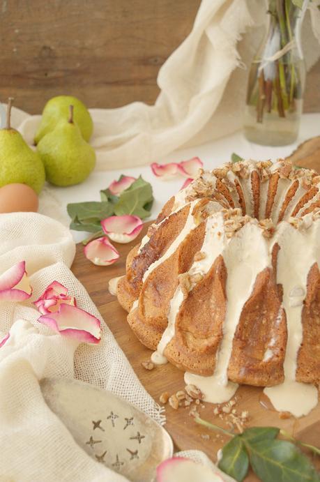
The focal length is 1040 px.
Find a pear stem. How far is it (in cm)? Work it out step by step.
Pixel: (9, 111)
Edges: (8, 128), (10, 97)
Apparent span = sqrt((10 - 8)^2 + (128 - 97)^2) = 31 px
Real span ≈ 3.3 cm
Distance from the camera = focal length * real span / apparent span = 1040 * 3.3 / 31 = 110.7 cm
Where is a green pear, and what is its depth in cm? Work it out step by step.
Pixel: (66, 153)
Edges: (70, 106), (70, 185)
Apparent span = 185 - 106 = 79 px
Real span ≈ 8.8 cm
Distance from the camera = focal length * real span / apparent span = 1040 * 8.8 / 79 = 115.8 cm
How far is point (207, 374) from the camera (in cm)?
86.1
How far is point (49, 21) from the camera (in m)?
1.28
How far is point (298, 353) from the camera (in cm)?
85.8
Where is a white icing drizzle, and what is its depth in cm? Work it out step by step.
Pixel: (239, 285)
Edges: (221, 384), (253, 224)
Apparent span = sqrt((253 - 221)^2 + (384 - 224)^2) = 163 px
Real span ≈ 13.6 cm
Distance from the camera = focal length * real span / apparent span = 1040 * 13.6 / 163 = 86.8 cm
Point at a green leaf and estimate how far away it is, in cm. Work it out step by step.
Pixel: (90, 211)
Edges: (67, 211), (113, 210)
Apparent span = sqrt((113 - 67)^2 + (211 - 210)^2) = 46 px
Real span ≈ 4.8 cm
Distance from the camera = focal length * real span / apparent span = 1040 * 4.8 / 46 = 108.5 cm
